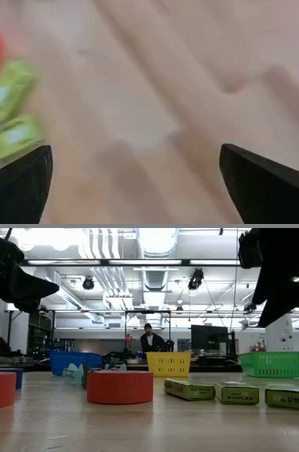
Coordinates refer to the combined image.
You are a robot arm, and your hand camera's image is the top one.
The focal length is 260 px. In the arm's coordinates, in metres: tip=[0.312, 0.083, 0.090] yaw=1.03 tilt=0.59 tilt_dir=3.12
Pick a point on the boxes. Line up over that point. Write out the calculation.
Boxes: pixel (15, 135)
Where the gripper would land: (172, 157)
Offset right in the image ≈ -0.135 m
Offset up in the image ≈ 0.018 m
Image right, in the arm's axes = (cos(yaw), sin(yaw)) = (cos(1.03), sin(1.03)) = (0.515, 0.857)
Image up, in the arm's axes = (-sin(yaw), cos(yaw)) = (-0.857, 0.515)
Move = offset right × image right + offset up × image up = -0.135 × (0.515, 0.857) + 0.018 × (-0.857, 0.515) = (-0.085, -0.106) m
New position = tip + move = (0.312, 0.083) + (-0.085, -0.106) = (0.227, -0.023) m
Length of the move = √((-0.085)² + (-0.106)²) = 0.136 m
Already lined up (within 0.02 m)? 0.136 ≥ 0.02, so no
